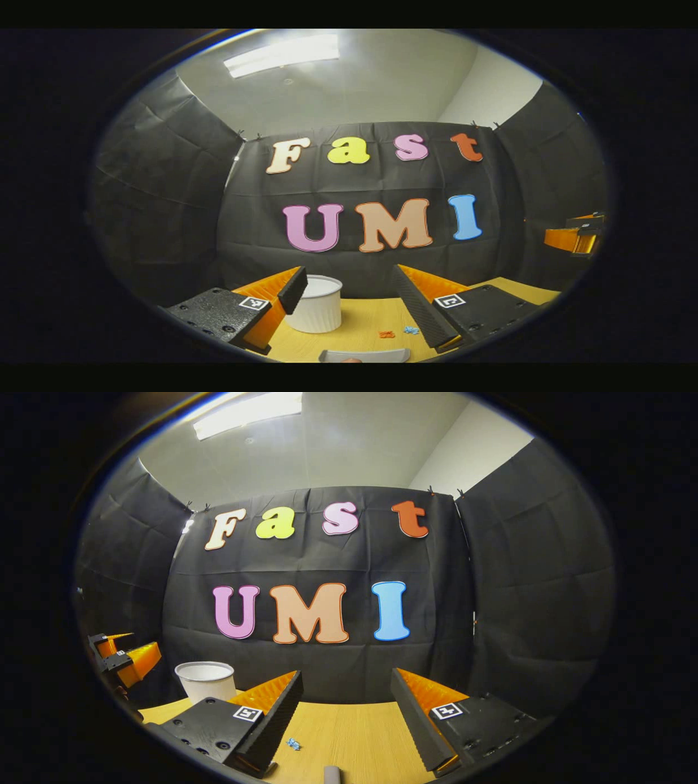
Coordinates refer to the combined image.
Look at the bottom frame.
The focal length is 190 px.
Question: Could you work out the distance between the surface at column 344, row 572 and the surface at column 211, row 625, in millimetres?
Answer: ~729 millimetres

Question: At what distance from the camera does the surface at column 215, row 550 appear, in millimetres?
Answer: ~768 millimetres

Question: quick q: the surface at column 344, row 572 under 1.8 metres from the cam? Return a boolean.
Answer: true

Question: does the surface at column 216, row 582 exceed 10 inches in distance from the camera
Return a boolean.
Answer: true

